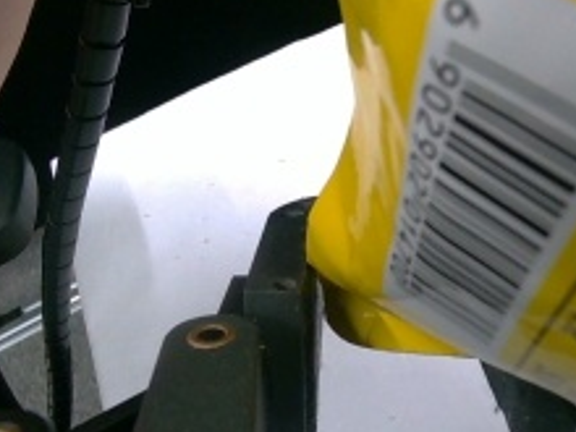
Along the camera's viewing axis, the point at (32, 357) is 1.10 m out.
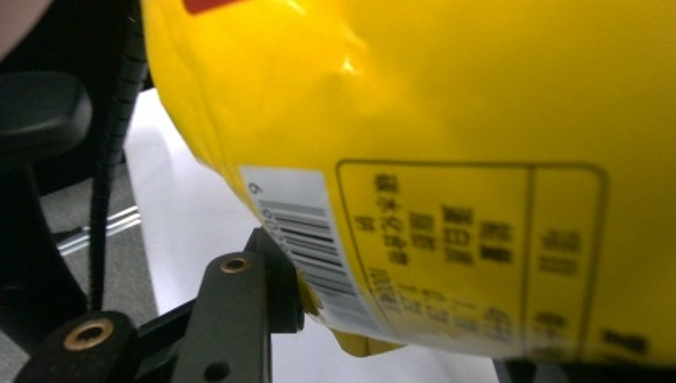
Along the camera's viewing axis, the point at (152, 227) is 0.21 m out.
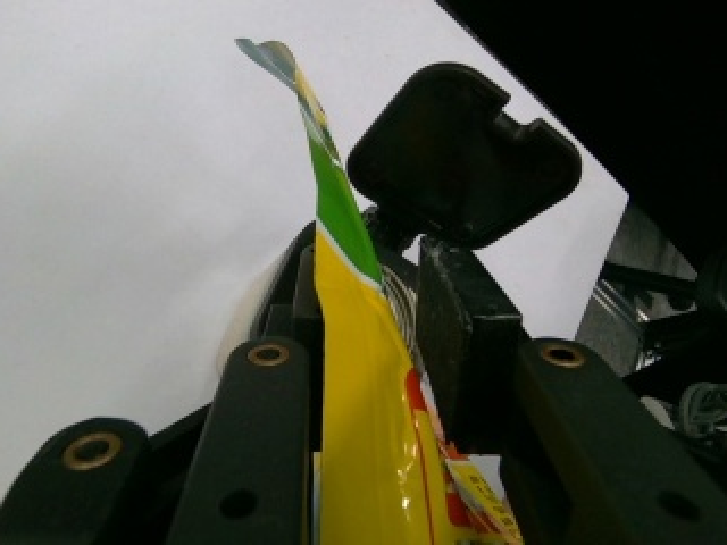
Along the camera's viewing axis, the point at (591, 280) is 0.41 m out.
